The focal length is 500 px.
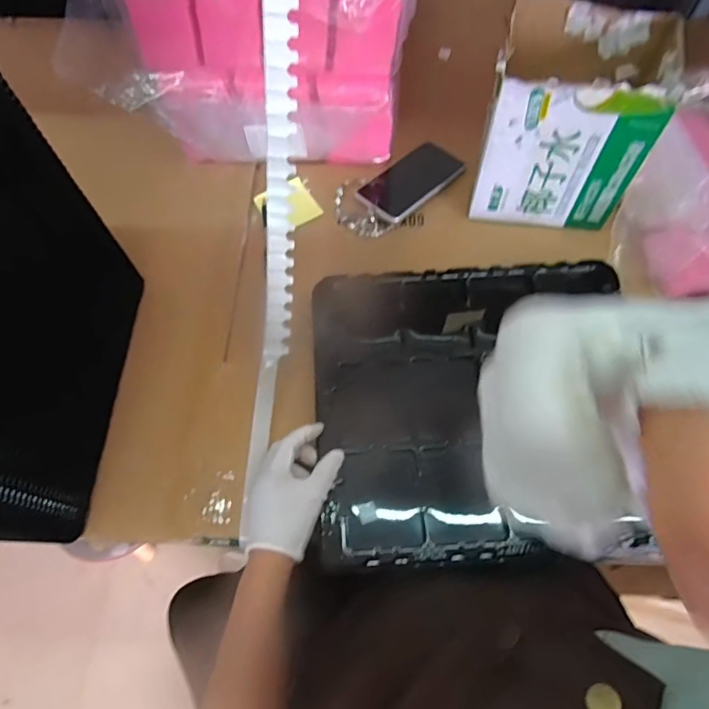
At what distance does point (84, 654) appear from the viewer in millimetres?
1159

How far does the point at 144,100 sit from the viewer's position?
66.0 cm

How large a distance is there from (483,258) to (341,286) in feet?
0.798

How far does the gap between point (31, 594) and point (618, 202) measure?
4.717 feet

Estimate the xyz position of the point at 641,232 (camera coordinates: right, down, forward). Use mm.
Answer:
(372, -158, 653)

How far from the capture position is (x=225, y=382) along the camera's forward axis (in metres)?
0.626

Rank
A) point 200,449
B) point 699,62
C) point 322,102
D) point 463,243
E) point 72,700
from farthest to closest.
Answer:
point 72,700, point 699,62, point 463,243, point 322,102, point 200,449

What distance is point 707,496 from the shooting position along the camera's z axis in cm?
8.6

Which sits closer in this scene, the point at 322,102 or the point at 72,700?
the point at 322,102

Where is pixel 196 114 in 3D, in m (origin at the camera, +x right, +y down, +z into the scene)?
(-0.210, -0.319, 0.674)

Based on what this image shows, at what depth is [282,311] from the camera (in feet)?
1.887

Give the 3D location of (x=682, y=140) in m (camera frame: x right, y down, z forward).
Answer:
(0.388, -0.253, 0.599)

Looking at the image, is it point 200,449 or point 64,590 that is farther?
point 64,590

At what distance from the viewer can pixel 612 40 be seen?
59.8 cm

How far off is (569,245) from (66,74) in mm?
685

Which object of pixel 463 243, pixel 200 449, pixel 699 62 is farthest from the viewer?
pixel 699 62

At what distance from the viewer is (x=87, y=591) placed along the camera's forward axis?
46.74 inches

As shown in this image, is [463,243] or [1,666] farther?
[1,666]

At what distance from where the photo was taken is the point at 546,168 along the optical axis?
61.5 cm

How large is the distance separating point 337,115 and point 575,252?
367 mm

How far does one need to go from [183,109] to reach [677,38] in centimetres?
58.4

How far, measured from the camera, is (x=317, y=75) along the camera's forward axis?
64.2 centimetres

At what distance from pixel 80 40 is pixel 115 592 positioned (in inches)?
45.21
